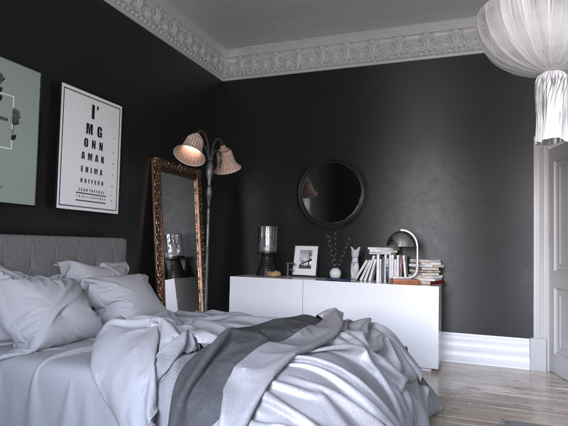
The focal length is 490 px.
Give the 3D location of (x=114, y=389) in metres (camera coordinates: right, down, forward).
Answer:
(-0.85, 0.84, 2.47)

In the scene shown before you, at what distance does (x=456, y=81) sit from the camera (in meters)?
5.72

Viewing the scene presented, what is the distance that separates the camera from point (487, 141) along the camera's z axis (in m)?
5.57

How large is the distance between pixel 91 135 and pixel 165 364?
2659mm

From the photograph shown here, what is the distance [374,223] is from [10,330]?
4.11m

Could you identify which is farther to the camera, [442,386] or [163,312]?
[442,386]

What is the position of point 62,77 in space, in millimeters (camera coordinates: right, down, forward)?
(-1873, -1230, 4158)

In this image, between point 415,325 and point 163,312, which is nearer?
point 163,312

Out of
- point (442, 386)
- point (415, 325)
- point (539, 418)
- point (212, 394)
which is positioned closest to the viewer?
point (212, 394)

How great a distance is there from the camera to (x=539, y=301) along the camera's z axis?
5.29 m

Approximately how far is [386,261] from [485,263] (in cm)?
110

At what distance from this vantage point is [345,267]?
608cm

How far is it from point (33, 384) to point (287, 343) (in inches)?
56.4

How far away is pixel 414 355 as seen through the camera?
16.7 ft

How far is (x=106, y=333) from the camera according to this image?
113 inches

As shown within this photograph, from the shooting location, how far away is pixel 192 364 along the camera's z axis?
2.49 m

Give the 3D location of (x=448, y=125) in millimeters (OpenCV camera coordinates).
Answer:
(1916, -1139, 5730)

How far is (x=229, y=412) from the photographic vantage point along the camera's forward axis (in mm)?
2132

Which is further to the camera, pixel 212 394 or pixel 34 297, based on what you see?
pixel 34 297

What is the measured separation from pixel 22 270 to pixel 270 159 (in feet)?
11.8

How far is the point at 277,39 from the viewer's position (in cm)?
632

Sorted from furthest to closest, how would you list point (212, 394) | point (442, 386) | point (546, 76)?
point (442, 386) > point (546, 76) > point (212, 394)

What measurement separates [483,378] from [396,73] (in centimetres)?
359
